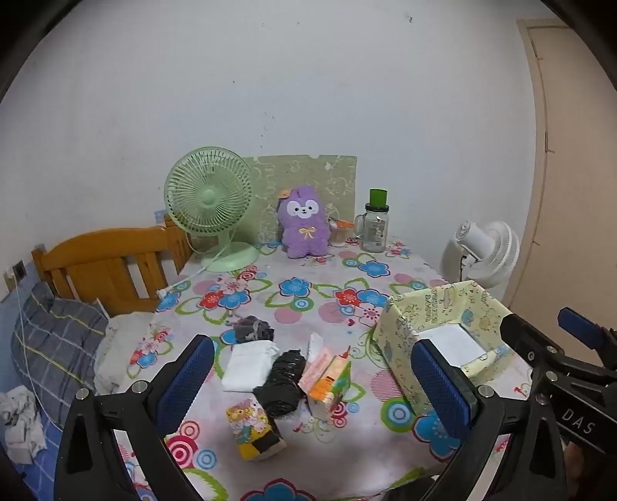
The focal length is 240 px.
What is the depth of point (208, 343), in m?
0.103
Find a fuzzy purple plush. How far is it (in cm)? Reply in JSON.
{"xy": [300, 211], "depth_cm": 65.8}
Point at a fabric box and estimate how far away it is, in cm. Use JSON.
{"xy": [463, 303], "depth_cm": 37.0}
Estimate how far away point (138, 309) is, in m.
0.762
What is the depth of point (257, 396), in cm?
24.4
